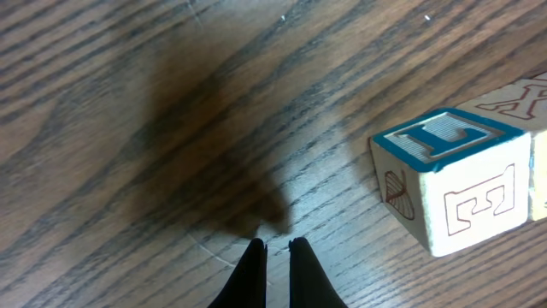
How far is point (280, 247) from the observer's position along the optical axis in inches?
4.22

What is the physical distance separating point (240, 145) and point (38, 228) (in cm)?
7.1

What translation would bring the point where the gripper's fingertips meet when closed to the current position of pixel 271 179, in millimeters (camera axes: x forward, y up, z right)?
(0, 25, 0)

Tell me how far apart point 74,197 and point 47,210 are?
0.033 feet

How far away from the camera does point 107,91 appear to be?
77 millimetres

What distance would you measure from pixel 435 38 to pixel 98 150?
0.11 m

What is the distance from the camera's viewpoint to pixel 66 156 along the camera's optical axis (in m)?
0.08

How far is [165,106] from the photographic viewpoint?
0.08 m

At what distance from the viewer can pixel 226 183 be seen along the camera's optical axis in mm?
94

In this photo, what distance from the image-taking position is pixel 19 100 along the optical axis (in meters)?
0.07

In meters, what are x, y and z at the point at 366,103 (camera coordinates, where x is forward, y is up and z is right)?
(0.090, 0.017, 0.030)

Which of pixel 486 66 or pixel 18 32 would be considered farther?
pixel 486 66

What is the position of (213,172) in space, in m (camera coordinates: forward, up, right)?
(0.091, -0.006, -0.020)

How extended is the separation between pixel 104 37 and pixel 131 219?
0.06m

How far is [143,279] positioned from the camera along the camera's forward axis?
103 millimetres

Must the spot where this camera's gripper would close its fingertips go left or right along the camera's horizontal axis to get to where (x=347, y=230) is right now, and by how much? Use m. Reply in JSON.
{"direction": "right", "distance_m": 0.030}

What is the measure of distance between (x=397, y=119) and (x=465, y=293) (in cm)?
10.4

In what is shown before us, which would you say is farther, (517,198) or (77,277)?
(77,277)

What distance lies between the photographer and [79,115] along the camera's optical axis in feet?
0.26

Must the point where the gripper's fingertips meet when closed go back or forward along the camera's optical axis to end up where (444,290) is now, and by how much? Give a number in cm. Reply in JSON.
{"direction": "forward", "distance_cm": 3.7}

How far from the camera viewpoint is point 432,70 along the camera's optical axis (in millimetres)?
90

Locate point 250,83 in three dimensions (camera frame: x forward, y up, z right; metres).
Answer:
(0.083, 0.021, -0.007)

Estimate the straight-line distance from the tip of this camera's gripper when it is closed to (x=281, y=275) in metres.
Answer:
0.02

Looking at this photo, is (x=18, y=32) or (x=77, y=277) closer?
(x=18, y=32)

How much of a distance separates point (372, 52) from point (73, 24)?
0.08 metres
